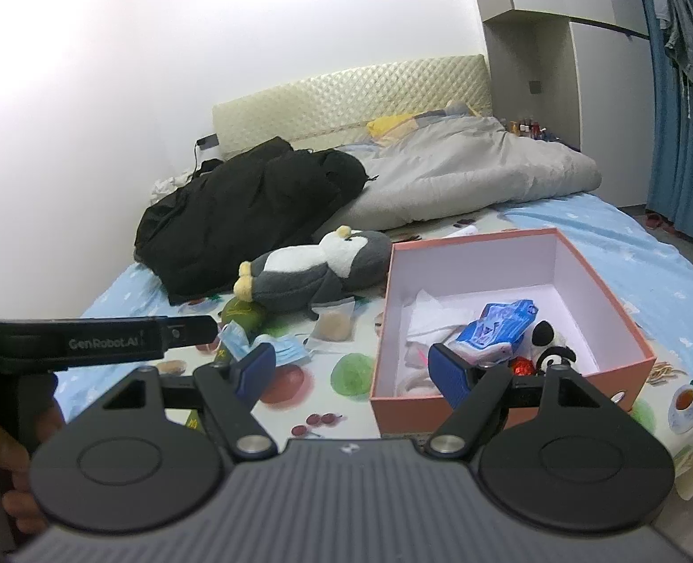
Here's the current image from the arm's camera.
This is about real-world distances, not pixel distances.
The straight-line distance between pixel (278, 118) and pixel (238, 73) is 1.6 ft.
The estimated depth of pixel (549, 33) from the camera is 4.2 ft.
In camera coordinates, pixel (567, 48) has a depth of 4.0 ft.
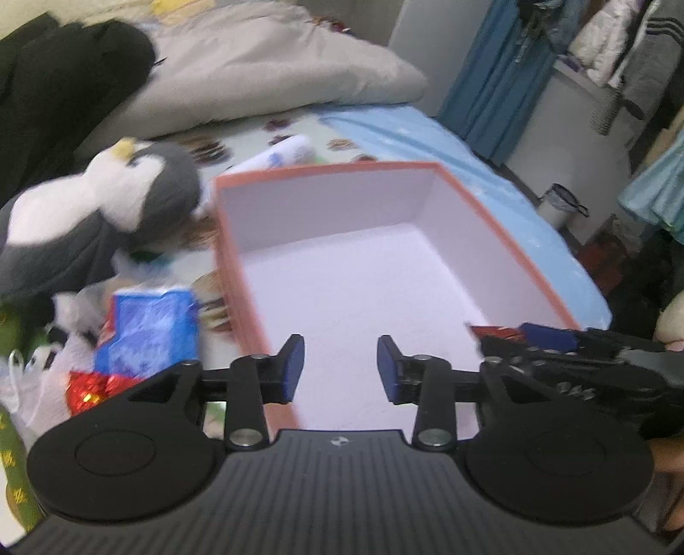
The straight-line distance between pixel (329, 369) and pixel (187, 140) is 1.6 ft.
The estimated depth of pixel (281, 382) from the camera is 0.3 ft.
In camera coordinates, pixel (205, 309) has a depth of 1.1 ft.
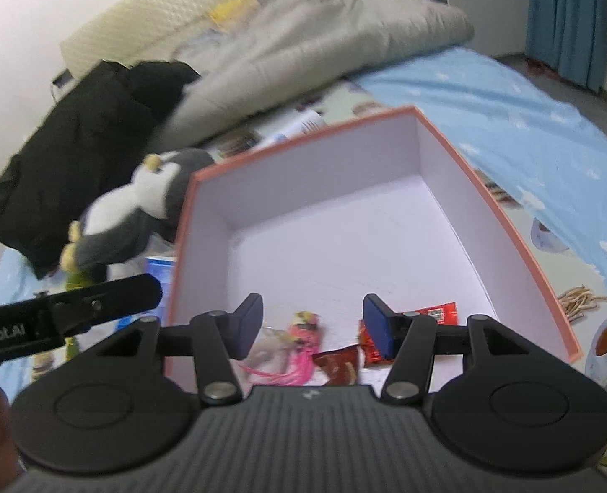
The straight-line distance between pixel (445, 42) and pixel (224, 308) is 2.8 ft.
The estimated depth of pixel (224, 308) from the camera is 1.3 ft.
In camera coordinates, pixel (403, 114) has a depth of 1.2 ft.
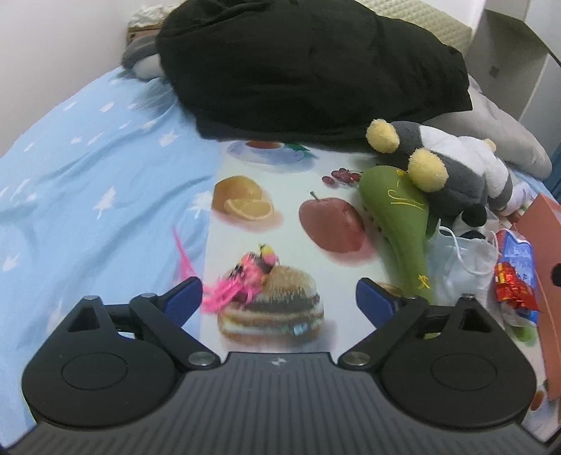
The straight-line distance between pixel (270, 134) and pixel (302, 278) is 0.8 ft.
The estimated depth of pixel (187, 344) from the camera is 0.2 ft.
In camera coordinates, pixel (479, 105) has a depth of 2.0 ft.
